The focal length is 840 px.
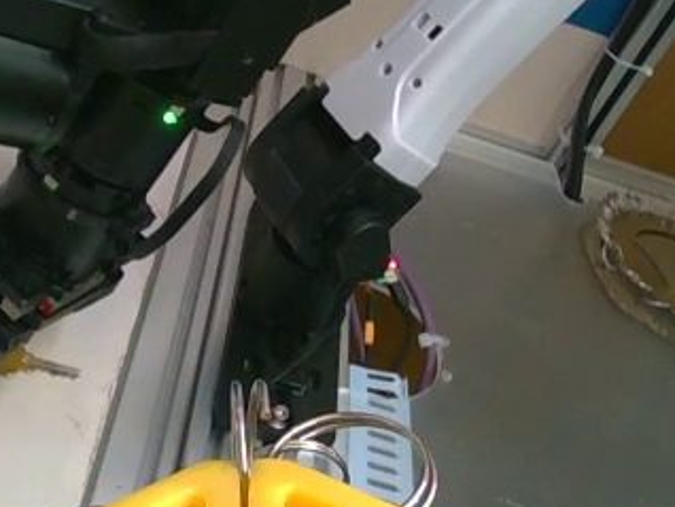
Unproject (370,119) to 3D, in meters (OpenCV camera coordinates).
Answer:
(0.016, -0.068, 0.423)

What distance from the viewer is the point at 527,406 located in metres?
0.56

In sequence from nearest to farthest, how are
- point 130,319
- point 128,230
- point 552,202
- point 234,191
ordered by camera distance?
point 128,230
point 130,319
point 234,191
point 552,202

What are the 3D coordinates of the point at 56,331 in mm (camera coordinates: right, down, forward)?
(-160, 45, 463)

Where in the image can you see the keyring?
(334, 435)

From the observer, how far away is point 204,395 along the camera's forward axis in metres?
0.48

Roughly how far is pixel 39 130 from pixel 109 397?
0.658 ft

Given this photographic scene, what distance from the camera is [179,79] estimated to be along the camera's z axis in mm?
296

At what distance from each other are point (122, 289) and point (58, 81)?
0.24m

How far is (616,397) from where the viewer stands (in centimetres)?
60.4

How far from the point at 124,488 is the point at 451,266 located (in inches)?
12.40

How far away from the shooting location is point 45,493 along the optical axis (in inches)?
15.57

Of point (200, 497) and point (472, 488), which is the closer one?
point (200, 497)

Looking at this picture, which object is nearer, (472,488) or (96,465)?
(96,465)

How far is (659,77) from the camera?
1013 mm

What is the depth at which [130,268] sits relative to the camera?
520mm

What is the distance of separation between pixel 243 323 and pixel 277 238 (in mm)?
65

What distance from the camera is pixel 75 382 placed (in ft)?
1.46
